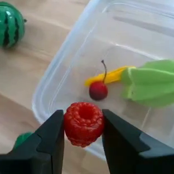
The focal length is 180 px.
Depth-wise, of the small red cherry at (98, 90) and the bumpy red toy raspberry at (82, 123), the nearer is the bumpy red toy raspberry.
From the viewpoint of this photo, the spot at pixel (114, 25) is 277 mm away.
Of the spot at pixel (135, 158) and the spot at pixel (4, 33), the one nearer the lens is the spot at pixel (135, 158).
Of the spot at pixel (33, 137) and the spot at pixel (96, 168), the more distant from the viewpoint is the spot at pixel (96, 168).
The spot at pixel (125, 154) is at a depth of 71 mm.
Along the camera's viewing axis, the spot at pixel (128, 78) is 196 mm out.
